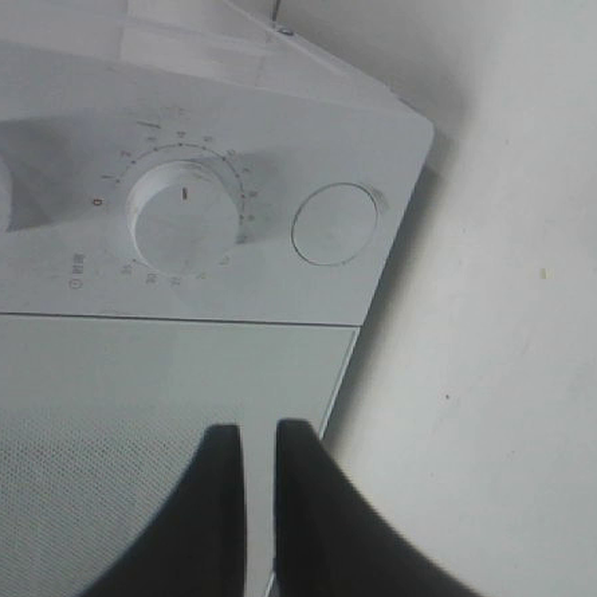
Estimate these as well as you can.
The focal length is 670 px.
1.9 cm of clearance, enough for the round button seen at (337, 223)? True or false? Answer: false
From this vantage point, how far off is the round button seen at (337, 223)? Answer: Depth: 25.9 cm.
